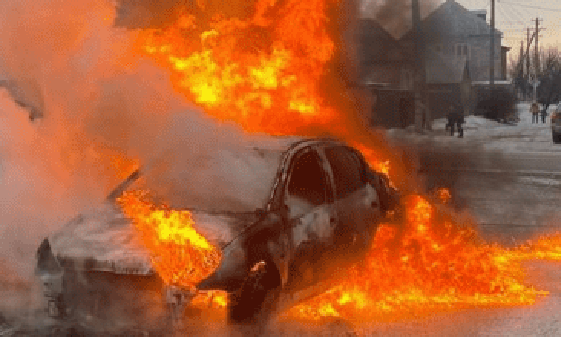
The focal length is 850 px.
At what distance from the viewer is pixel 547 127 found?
37710 mm

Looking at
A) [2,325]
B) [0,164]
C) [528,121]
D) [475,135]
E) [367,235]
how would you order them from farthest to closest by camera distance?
1. [528,121]
2. [475,135]
3. [0,164]
4. [367,235]
5. [2,325]

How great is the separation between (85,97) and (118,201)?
1.98 m

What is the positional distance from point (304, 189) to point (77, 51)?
3302 mm

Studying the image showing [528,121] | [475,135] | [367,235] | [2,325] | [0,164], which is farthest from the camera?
[528,121]

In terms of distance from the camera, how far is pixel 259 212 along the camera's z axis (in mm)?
6046

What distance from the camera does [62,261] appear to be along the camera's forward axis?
564cm

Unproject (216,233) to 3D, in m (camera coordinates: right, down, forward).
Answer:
(-0.43, 0.44, 5.74)

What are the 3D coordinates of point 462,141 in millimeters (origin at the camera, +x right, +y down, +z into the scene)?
(3637, -549, 17139)

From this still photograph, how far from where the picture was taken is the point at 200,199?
6243mm

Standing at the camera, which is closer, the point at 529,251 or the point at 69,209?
the point at 69,209

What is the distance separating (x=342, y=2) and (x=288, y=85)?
7.96 feet

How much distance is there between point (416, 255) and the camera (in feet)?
25.1

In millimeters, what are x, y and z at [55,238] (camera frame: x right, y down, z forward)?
(-1569, 485, 5876)

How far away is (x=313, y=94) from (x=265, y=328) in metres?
4.39

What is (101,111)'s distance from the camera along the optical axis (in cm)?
765

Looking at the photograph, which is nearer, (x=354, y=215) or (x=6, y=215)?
(x=354, y=215)

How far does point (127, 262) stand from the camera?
546 cm

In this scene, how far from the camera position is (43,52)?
8.91 metres

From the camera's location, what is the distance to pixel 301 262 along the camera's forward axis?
6230 millimetres

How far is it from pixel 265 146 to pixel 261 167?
0.35 metres

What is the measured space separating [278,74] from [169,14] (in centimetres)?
164

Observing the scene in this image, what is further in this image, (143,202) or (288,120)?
(288,120)
